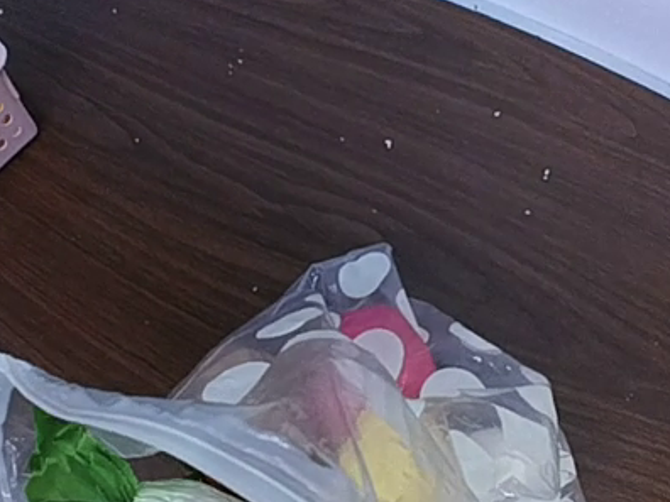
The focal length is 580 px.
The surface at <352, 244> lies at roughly 36 cm from the camera.
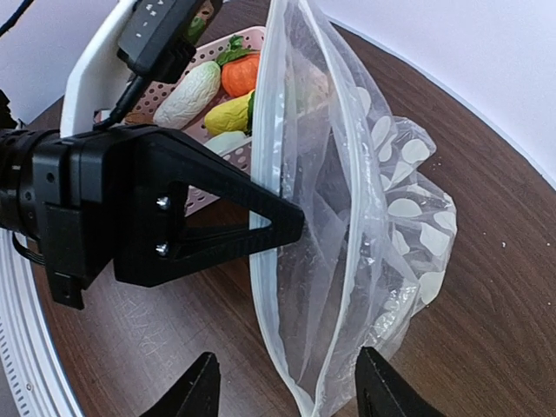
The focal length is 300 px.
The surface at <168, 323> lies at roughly 29 cm from the camera.
